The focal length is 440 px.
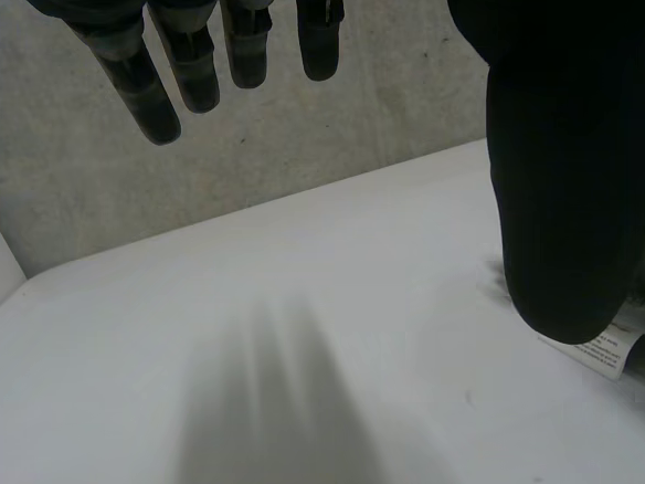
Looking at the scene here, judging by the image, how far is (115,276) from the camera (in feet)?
1.780

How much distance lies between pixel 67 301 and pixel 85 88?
288 mm

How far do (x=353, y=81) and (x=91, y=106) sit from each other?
374mm

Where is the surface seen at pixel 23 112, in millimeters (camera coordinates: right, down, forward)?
(-396, -172, 584)

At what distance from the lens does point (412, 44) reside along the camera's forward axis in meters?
0.665

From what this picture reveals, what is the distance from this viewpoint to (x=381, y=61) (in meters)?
0.663

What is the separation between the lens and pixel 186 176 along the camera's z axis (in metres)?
0.653

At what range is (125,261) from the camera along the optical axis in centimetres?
58.8

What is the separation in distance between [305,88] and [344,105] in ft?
0.213

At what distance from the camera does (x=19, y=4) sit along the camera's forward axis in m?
0.550

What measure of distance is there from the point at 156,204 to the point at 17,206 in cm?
18.4

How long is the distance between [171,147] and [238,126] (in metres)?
0.100

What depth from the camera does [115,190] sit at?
25.12 inches

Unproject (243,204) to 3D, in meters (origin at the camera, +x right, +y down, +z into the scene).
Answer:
(-0.123, -0.058, 0.683)

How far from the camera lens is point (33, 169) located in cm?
60.7

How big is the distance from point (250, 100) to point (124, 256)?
28.7 cm

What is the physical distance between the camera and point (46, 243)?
2.099 feet

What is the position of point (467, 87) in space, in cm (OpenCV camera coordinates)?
(23.8, -25.3, 70.5)
